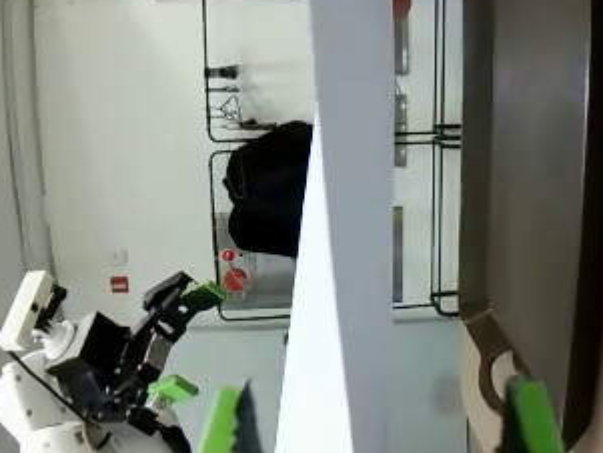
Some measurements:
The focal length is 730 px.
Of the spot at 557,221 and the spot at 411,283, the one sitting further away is the spot at 411,283.
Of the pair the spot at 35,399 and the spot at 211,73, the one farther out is the spot at 211,73.
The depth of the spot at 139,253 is 4.58 m.
